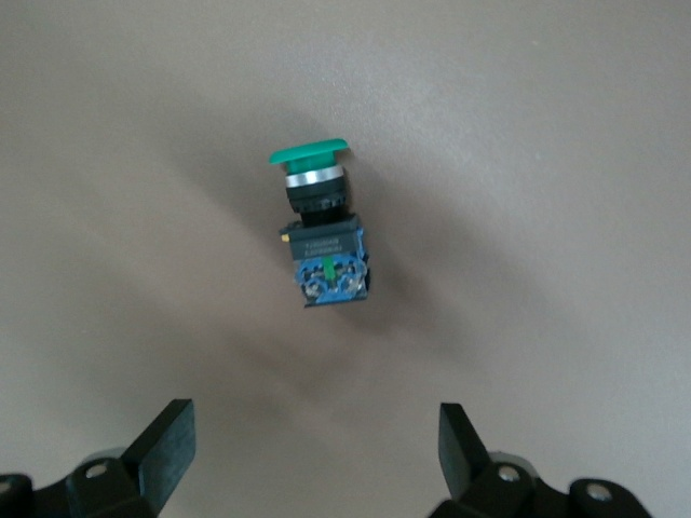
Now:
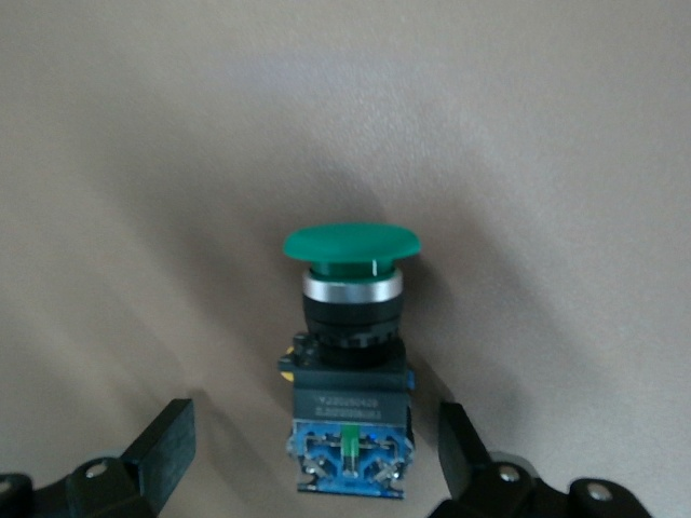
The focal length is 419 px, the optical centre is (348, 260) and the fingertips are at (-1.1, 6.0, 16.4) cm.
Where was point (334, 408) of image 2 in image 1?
[315, 249]
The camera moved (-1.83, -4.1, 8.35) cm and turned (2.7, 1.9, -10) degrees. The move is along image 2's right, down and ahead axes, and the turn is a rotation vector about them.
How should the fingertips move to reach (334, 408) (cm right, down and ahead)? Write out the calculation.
In image 1: (315, 249)
Lens distortion: small
Without the rotation = (315, 249) rotated by (-2.7, -1.9, 10) degrees = (302, 262)
Disparity in y = 262 - 408 = -146 px
Pixels from centre = 262 - 260 = 2 px
Depth = (focal length * move down - pixels from centre * move ahead) / disparity = (419 * (-4.1) - 2 * 8.35) / (-146) = (-1717.9 - 16.7) / (-146) = -1734.6 / (-146) = 11.9 cm
Right of the camera = (x - centre x) * depth / focal length = (334 - 348) * 11.9 / 419 = -0.4 cm
Down from the camera = (y - centre y) * depth / focal length = (408 - 260) * 11.9 / 419 = 4.2 cm
Offset = (right, down, depth) - fingertips = (-0.4, 4.2, 11.9) - (-1.1, 6.0, 16.4) = (0.7, -1.8, -4.5) cm
Between the fingers? no
